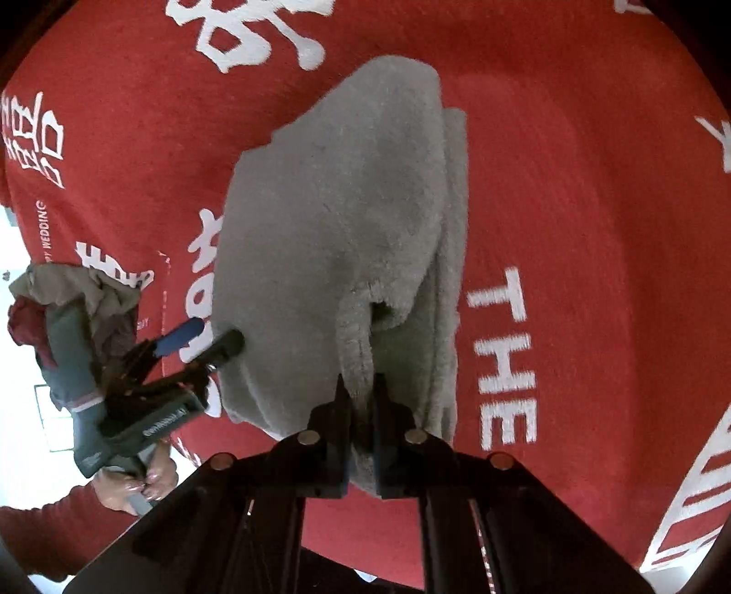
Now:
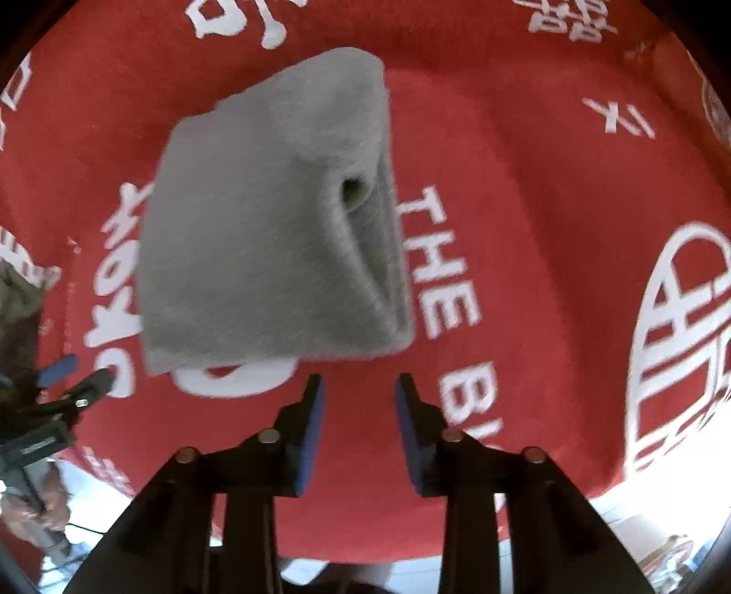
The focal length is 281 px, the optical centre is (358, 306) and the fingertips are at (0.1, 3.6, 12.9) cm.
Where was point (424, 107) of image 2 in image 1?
[510, 131]
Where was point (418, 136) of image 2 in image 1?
[503, 180]
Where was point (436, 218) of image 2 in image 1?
[517, 316]
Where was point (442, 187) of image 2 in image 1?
[528, 265]
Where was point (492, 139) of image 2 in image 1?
[595, 176]
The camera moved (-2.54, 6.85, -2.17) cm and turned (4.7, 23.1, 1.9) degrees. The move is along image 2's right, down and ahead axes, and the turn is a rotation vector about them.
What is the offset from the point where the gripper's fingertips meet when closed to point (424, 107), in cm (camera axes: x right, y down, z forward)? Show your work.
In image 1: (510, 131)
Lens distortion: too large to triangulate
Estimated depth ≈ 19.3 cm
Right of the camera ≈ 5.7 cm
Down from the camera ≈ -17.3 cm
From the fingertips = (right, down, depth) - fingertips = (5.7, -17.3, 19.3) - (0.1, 3.6, 12.9) = (5.6, -20.9, 6.4) cm
Between the fingers? no
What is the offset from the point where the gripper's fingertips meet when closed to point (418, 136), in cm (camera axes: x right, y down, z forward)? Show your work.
In image 1: (503, 180)
Lens distortion: too large to triangulate
Estimated depth ≈ 18.7 cm
Right of the camera ≈ 4.7 cm
Down from the camera ≈ -13.3 cm
From the fingertips = (right, down, depth) - fingertips = (4.7, -13.3, 18.7) - (0.1, 3.6, 12.9) = (4.6, -16.9, 5.8) cm
Between the fingers? no
